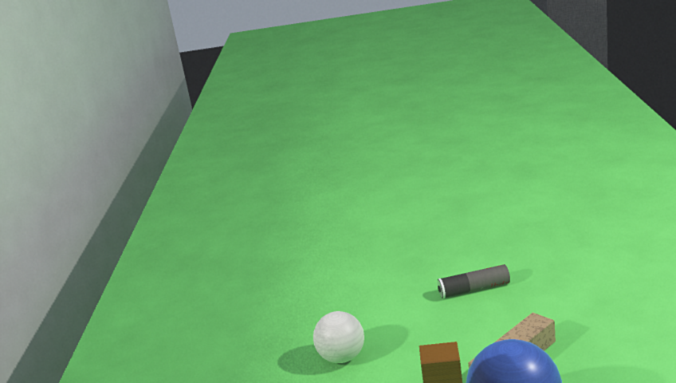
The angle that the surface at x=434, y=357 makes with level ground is 1°.
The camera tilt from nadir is 67°.
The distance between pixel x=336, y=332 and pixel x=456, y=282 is 14.1 centimeters.
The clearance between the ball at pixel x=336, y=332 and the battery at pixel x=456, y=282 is 9.6 centimeters.
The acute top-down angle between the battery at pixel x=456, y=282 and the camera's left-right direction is 10°.
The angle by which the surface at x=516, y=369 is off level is 33°.
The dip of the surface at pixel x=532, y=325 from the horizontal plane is 0°.
